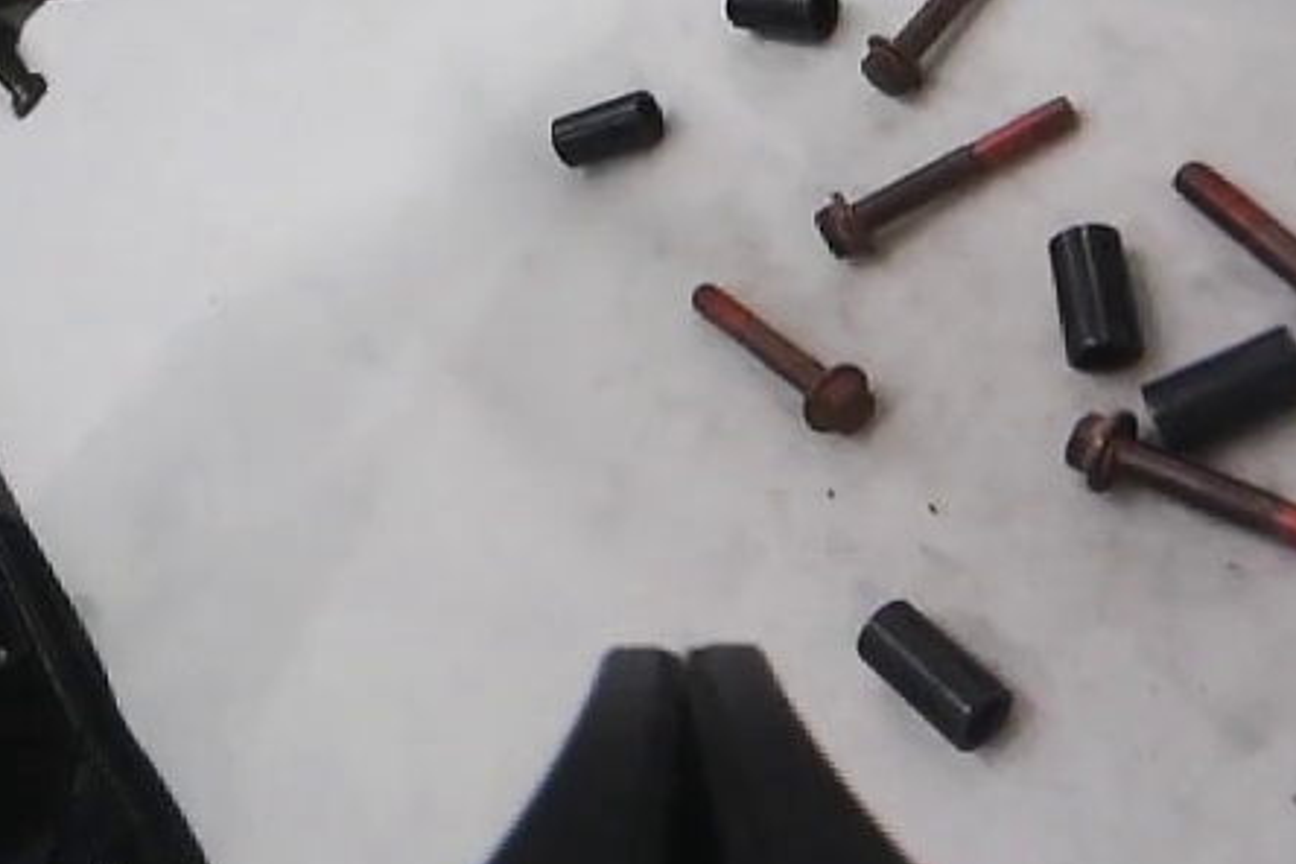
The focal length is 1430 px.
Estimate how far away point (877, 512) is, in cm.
36.7
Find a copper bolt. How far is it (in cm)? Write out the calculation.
Pixel: (850, 226)
Endpoints: (827, 239), (1065, 96)
Apparent size = √((1065 − 827)² + (239 − 96)²) = 278 px
Real size ≈ 7.3 cm
Depth = focal length × real size ÷ apparent size = 1430 × 7.3 ÷ 278 = 37.6 cm
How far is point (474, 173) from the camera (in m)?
0.511
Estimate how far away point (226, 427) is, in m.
0.527
